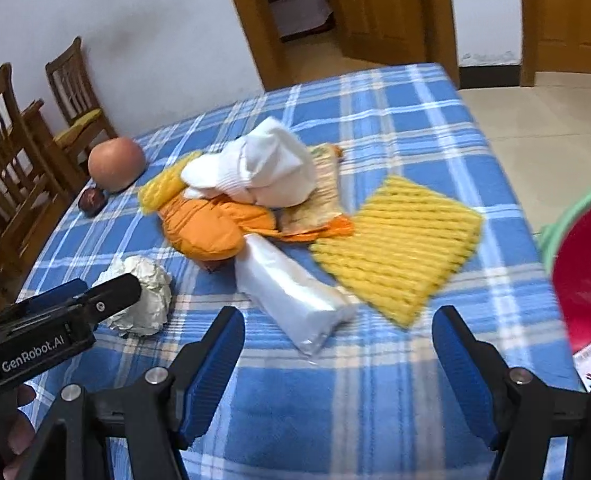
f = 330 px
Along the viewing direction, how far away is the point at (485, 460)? 9.8 centimeters.
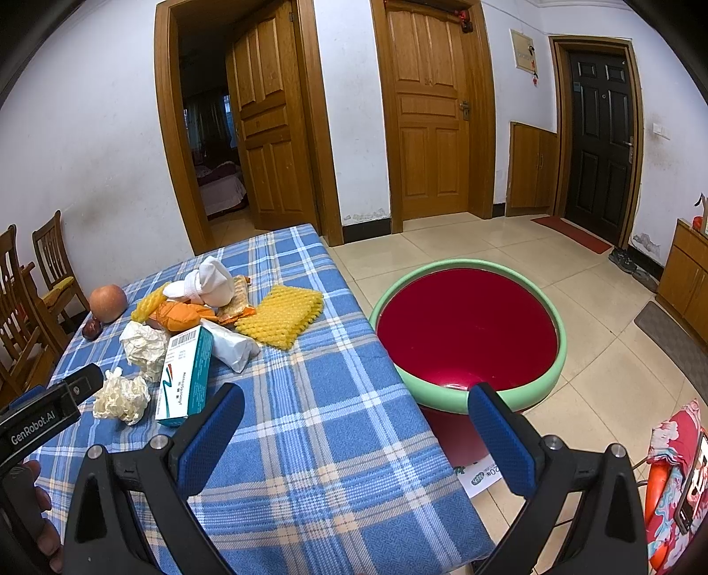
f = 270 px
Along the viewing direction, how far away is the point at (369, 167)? 157.5 centimeters.
